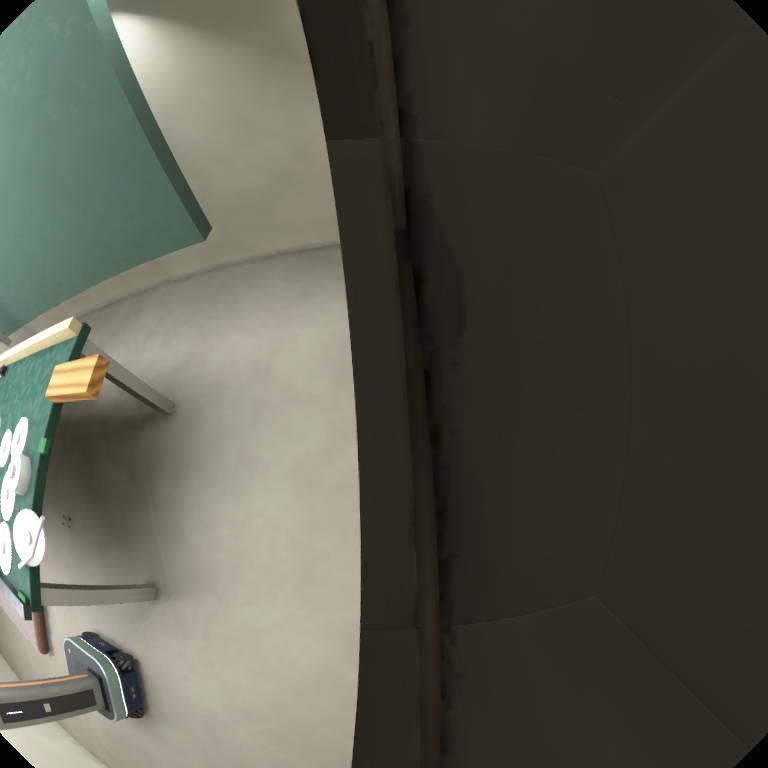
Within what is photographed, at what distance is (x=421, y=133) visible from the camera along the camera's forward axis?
504 millimetres

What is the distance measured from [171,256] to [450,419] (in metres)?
2.206

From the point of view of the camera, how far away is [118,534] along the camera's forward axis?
43.97 inches

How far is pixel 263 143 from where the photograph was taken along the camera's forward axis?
1.161 meters

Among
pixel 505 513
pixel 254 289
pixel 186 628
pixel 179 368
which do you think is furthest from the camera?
pixel 254 289

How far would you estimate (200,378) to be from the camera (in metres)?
1.484

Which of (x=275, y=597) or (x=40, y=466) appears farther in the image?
(x=275, y=597)

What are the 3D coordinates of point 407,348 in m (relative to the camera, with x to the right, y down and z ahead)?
(0.108, -0.163, 1.431)

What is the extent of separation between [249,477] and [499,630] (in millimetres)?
1234

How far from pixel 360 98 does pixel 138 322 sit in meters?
2.549

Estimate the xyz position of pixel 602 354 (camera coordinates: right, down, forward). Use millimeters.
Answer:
(84, -11, 99)

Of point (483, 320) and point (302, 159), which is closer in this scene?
point (483, 320)

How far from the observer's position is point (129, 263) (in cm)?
89.8

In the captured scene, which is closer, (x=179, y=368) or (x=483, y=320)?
(x=483, y=320)

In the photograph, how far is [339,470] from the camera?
1.210m

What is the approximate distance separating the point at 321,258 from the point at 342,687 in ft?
7.185

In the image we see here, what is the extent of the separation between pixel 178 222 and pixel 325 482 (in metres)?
1.117

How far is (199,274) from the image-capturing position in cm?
190.0

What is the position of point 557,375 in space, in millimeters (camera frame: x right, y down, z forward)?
(87, -4, 141)

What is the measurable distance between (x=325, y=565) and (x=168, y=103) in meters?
2.229

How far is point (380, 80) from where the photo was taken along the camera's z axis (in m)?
0.966

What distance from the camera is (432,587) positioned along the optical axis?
0.973 metres

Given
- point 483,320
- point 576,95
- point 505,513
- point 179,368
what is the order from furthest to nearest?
point 179,368, point 483,320, point 505,513, point 576,95
